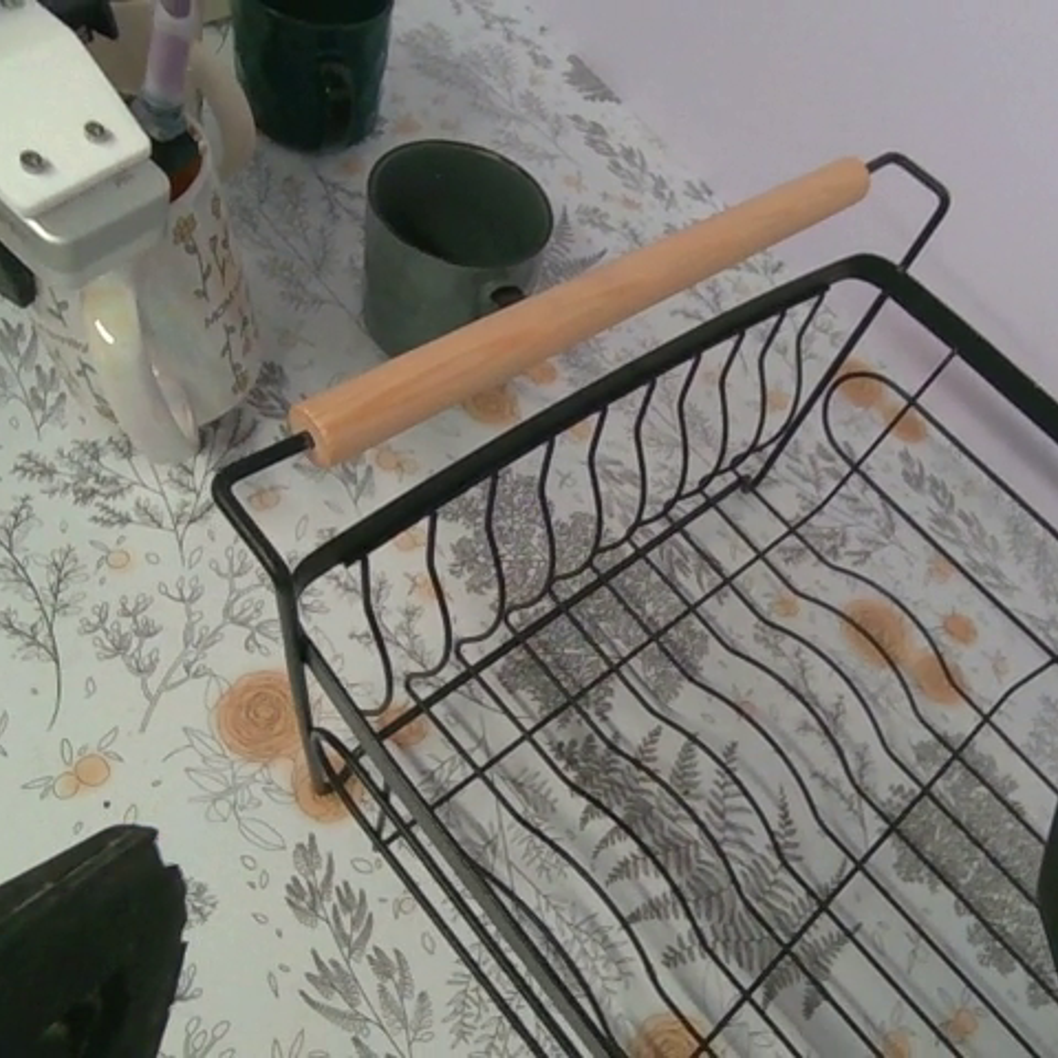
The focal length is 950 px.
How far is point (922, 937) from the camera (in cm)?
42.1
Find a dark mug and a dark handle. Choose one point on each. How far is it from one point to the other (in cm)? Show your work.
Dark mug: pixel (455, 219), depth ≈ 50.7 cm
Dark handle: pixel (338, 82), depth ≈ 53.1 cm
Difference in the image plane ≈ 11.1 cm
Depth difference = 53.1 - 50.7 = 2.4 cm
Total distance = √(difference in the image plane² + depth difference²) = √(11.1² + 2.4²) = 11.4 cm
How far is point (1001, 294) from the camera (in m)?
0.542
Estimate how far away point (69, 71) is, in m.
0.266
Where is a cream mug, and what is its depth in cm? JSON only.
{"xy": [150, 336], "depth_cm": 34.1}
